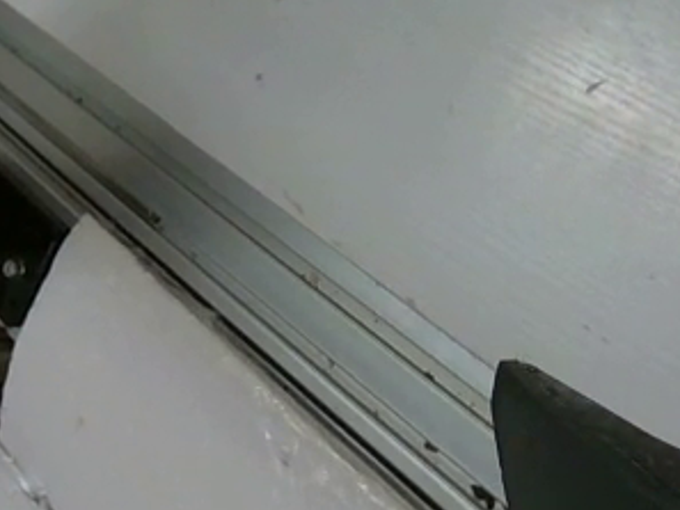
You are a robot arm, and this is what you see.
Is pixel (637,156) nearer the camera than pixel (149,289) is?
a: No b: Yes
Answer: b
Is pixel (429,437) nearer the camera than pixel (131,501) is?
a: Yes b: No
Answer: a
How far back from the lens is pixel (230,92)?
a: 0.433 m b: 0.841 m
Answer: a
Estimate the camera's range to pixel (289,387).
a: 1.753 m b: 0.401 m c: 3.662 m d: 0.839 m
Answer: b
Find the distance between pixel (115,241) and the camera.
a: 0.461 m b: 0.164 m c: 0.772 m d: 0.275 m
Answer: a
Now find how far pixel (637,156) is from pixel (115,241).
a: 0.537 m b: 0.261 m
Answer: b
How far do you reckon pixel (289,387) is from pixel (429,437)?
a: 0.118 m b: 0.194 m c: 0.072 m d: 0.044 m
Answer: c
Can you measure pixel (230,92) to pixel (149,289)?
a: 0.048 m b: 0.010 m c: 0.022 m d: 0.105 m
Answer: d
